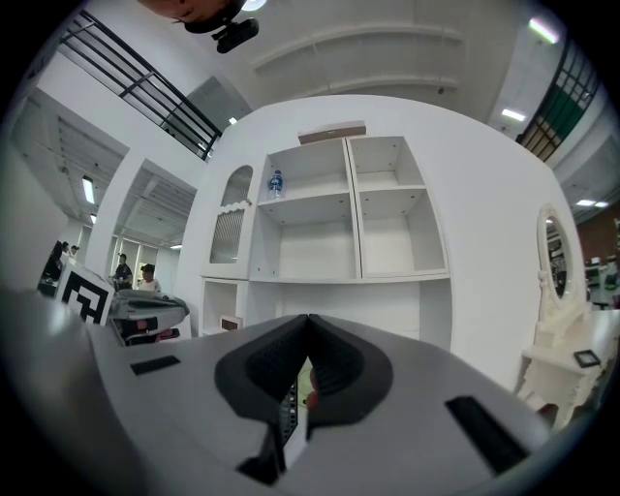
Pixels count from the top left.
measured depth of the spot at <322, 121> (millimeters)	1041
distance from camera to the spot at <262, 338> (millimeters)	72
the spot at <362, 207> distance from viewpoint (millimeters)	592
distance from the spot at <221, 240> to the spot at <262, 338> (millimeters)	651
distance camera to the spot at <295, 162> (millimeters)	738
foreground pick, the spot at <290, 294> vs the spot at <221, 240>	spot at <221, 240>
